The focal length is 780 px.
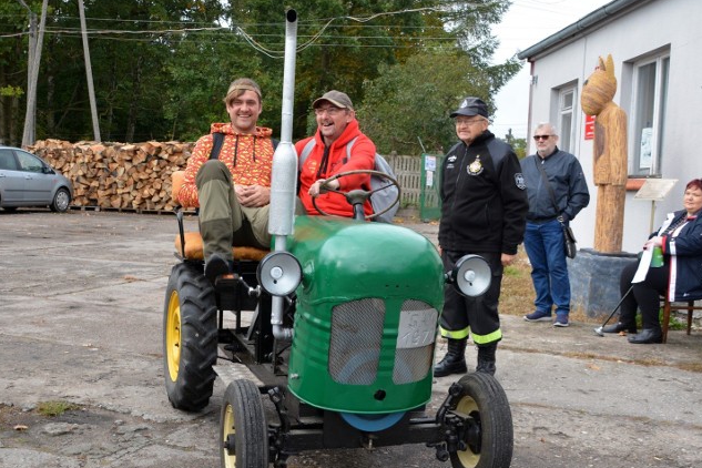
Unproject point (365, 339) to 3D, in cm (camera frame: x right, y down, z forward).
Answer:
(6, 43, 316)

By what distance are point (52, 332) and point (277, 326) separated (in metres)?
3.74

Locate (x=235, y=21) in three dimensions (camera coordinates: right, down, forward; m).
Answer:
(-5.14, -9.46, 34.95)

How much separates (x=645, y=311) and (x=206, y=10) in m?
31.9

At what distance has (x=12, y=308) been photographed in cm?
733

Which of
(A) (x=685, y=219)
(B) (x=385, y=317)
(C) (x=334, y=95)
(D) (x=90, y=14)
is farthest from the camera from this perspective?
(D) (x=90, y=14)

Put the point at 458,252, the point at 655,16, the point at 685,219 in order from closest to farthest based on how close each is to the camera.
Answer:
the point at 458,252 < the point at 685,219 < the point at 655,16

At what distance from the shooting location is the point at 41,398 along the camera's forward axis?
4.64 metres

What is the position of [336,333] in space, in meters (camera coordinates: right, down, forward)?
(-0.06, 0.40, 3.14)

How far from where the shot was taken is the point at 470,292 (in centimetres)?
353

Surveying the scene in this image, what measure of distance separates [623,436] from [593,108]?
15.8ft

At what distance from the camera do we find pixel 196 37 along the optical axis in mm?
33114

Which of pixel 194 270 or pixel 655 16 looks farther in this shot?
pixel 655 16

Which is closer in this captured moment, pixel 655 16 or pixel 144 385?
pixel 144 385

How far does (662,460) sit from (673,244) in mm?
3175

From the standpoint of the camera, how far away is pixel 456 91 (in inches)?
1031

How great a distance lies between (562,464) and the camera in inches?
156

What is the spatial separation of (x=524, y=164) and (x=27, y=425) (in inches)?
223

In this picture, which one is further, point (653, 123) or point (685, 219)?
point (653, 123)

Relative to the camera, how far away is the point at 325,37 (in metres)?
33.1

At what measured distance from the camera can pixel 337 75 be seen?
34.9m

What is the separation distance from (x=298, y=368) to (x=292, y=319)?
337 mm

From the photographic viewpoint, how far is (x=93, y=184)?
73.5ft
